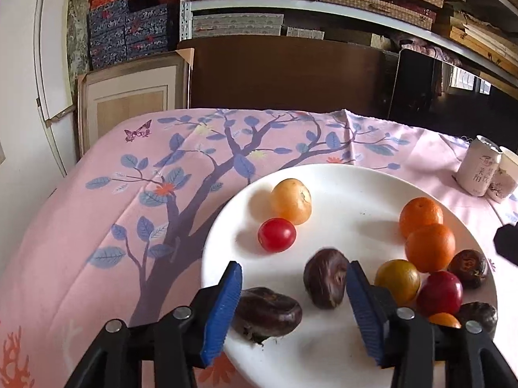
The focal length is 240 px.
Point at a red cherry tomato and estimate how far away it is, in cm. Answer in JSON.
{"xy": [275, 234], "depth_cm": 19.1}
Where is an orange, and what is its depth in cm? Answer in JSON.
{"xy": [421, 212], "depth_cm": 20.8}
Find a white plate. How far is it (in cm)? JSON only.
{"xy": [319, 371], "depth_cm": 12.9}
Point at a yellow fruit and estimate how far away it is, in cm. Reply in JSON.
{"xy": [398, 275], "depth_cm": 15.6}
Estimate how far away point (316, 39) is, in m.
0.817
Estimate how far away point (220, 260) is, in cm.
16.8
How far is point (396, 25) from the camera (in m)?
0.768
